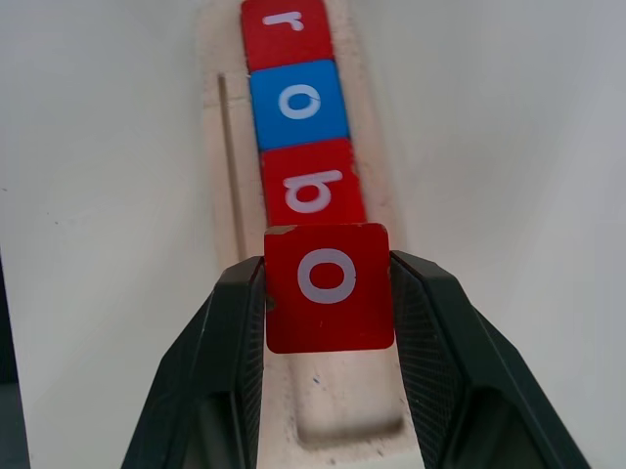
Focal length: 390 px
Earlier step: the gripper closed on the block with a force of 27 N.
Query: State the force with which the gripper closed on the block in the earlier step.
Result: The gripper closed on the block with a force of 27 N.
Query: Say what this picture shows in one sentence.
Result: A black gripper holds a red block marked with a white letter above a light wooden tray containing other lettered blocks.
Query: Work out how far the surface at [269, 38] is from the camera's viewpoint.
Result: It's 13.8 cm away.
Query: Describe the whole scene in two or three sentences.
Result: Two black gripper fingers hold a red block with a white round letter on it. Below it, a light wooden tray holds a row of red and blue blocks with white letters, with an empty space at the near end. The tray sits on a plain pale surface.
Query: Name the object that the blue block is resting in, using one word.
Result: Tray
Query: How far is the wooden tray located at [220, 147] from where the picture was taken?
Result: It's about 14.1 cm away.
